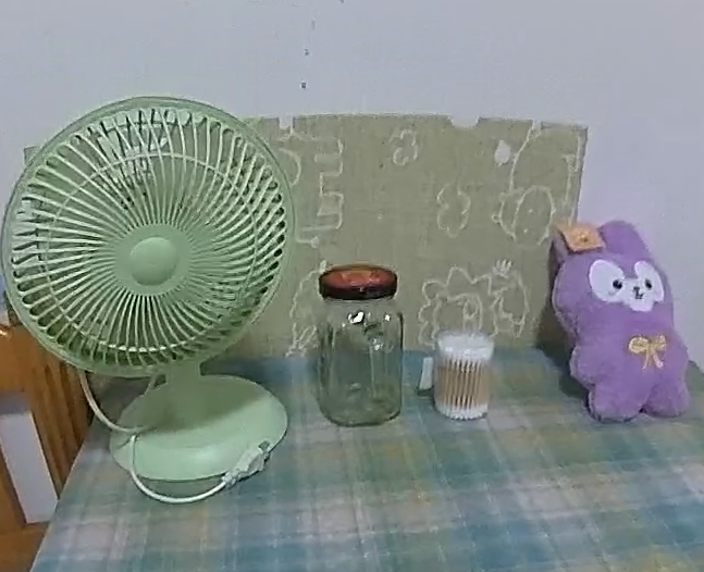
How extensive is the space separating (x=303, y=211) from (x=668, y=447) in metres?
0.438

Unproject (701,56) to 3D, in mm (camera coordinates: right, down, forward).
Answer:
(388, -295, 677)

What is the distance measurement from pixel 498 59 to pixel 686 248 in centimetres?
32.4

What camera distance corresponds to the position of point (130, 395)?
0.706 metres

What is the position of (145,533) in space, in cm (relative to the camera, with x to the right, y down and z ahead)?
(-16.5, 18.6, 48.1)

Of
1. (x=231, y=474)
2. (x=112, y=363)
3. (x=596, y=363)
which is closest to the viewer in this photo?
(x=112, y=363)

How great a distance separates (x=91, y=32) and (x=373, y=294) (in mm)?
396

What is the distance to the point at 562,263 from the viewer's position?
704 mm

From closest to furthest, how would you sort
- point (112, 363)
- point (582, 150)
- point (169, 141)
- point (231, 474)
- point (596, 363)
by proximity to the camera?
point (169, 141) → point (112, 363) → point (231, 474) → point (596, 363) → point (582, 150)

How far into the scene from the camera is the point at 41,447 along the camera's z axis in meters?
0.707

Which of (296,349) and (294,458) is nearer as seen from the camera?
(294,458)

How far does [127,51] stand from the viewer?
0.629 meters

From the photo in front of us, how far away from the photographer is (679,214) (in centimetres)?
73.6

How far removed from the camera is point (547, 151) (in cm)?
70.3

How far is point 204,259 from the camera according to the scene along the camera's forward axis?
1.522 ft

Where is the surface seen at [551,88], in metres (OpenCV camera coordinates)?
(0.205, -0.222, 0.681)

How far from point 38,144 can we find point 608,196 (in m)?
0.617

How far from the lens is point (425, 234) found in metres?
0.722

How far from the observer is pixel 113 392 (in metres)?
0.723

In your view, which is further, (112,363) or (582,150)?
(582,150)

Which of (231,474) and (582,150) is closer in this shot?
(231,474)

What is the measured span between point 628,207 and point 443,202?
21.8 cm

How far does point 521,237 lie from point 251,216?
0.364 metres
